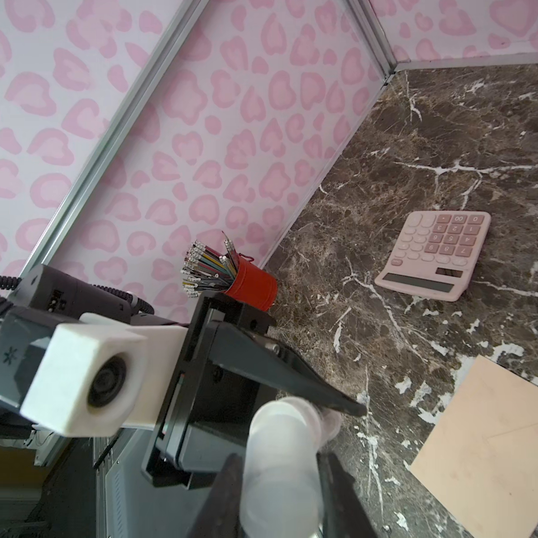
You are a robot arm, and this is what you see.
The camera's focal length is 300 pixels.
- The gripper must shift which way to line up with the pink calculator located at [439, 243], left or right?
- Right.
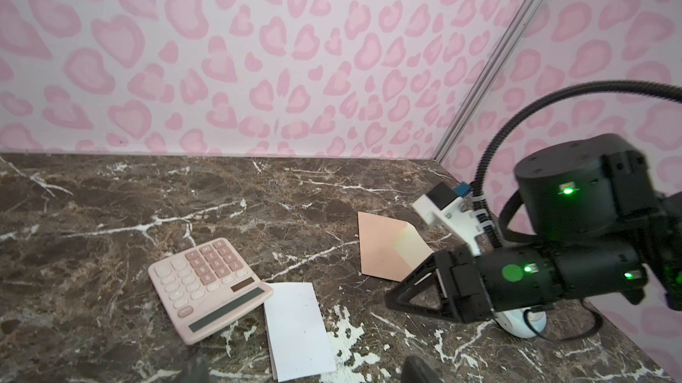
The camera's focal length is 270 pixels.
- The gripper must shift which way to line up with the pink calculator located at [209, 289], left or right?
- Left.
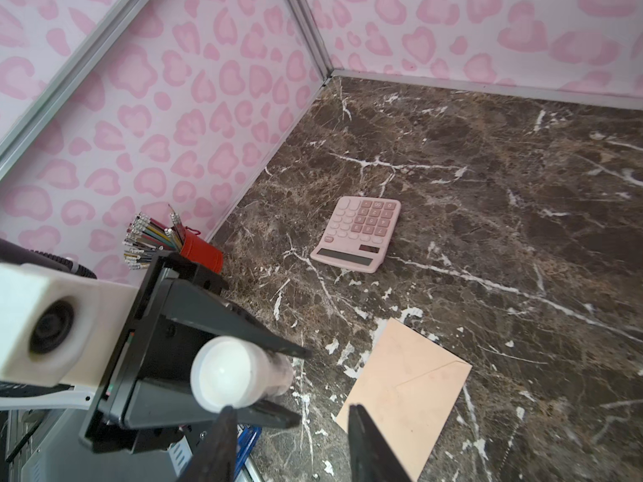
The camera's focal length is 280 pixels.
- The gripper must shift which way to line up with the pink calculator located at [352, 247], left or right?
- Right.
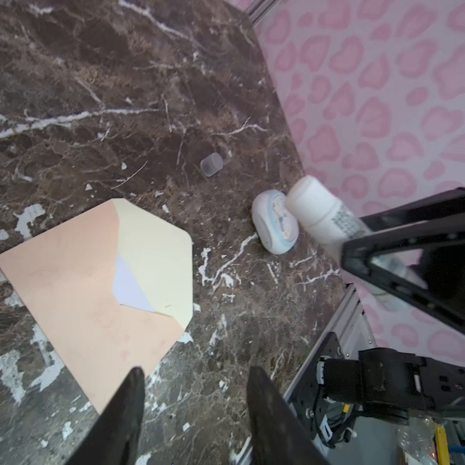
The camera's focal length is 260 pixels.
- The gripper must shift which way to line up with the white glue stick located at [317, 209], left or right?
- Right.
